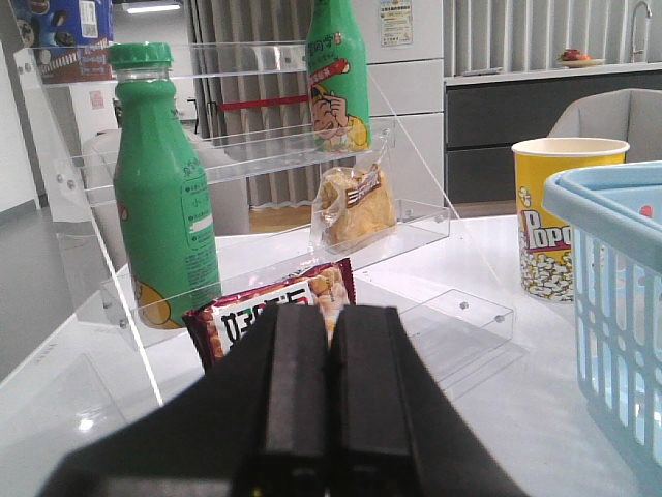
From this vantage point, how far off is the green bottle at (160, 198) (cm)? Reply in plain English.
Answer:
Looking through the camera, the green bottle at (160, 198) is about 35.5 cm away.
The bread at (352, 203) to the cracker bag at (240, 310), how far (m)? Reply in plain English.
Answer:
A string stretched from the bread at (352, 203) to the cracker bag at (240, 310) would measure 0.167 m.
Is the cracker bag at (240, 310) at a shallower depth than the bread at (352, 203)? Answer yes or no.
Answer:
yes
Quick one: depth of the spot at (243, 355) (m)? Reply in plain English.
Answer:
From where the picture was taken, the spot at (243, 355) is about 0.090 m away.
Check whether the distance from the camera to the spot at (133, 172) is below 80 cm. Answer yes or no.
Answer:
yes
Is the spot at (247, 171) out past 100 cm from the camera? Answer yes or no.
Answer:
no
